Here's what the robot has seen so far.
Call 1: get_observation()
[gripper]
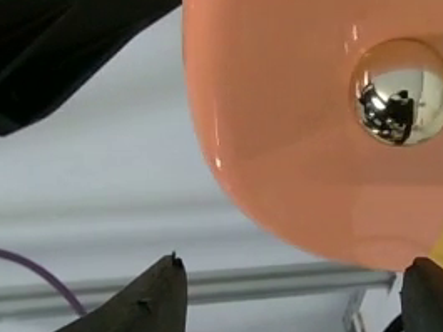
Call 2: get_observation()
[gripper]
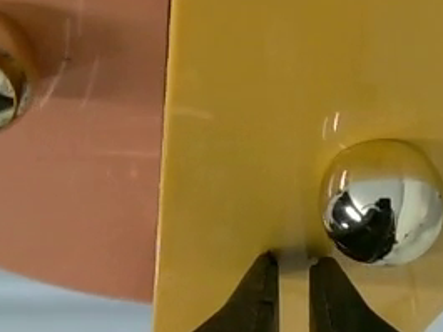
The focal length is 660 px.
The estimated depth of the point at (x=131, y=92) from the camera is 13.8 cm.
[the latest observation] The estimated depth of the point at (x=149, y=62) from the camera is 13.2 cm.
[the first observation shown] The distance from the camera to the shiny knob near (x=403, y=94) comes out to 13.4 cm.
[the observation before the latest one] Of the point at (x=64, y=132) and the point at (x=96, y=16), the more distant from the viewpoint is the point at (x=64, y=132).
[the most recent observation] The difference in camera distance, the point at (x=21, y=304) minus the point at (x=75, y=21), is 71.3 cm.
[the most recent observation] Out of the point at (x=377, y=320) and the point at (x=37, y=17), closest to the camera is the point at (x=377, y=320).
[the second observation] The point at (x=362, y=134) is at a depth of 11.2 cm.
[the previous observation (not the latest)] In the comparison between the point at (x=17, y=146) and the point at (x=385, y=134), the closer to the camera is the point at (x=385, y=134).
